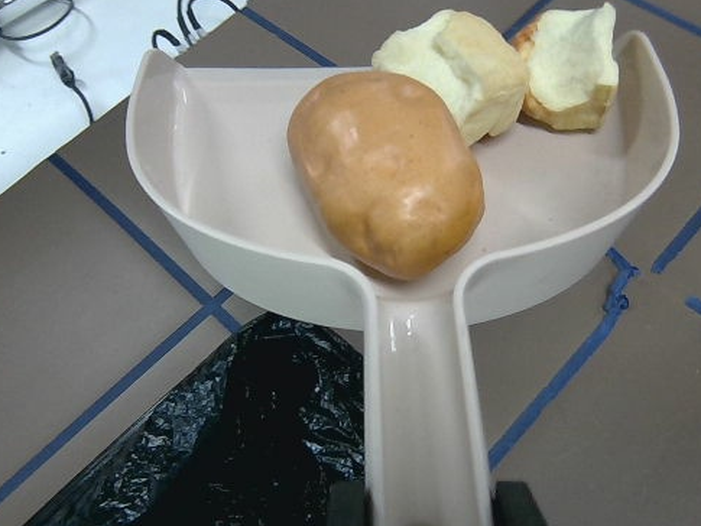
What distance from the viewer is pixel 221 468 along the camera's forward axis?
368mm

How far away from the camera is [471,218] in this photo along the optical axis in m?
0.22

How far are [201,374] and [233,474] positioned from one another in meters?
0.06

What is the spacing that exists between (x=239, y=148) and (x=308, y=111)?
44 millimetres

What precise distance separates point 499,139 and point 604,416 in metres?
0.27

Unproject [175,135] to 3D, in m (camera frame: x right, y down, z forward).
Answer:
(-0.064, -0.047, 0.251)

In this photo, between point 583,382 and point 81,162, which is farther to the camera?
point 81,162

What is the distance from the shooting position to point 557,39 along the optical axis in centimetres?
24.1

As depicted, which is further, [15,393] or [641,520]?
[15,393]

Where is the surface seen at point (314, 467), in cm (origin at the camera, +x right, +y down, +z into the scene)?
(-2.0, 11.3, 36.8)

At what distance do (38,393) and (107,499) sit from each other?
19.9cm

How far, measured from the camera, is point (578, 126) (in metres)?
0.25

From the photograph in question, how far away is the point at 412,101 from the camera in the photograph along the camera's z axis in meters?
0.22

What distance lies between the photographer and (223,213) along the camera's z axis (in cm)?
24.0

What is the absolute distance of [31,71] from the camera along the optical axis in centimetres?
80.6

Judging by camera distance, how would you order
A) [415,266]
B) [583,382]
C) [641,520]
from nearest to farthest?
[415,266]
[641,520]
[583,382]

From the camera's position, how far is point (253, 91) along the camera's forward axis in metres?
0.27

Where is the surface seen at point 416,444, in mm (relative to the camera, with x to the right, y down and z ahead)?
(16, 44, 162)

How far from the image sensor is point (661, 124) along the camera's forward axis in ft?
0.74

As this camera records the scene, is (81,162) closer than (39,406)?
No

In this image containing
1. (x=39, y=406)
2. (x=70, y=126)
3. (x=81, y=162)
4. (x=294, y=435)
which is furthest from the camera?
(x=70, y=126)

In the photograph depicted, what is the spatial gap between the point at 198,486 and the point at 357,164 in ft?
0.76

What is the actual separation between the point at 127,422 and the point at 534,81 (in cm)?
38.8
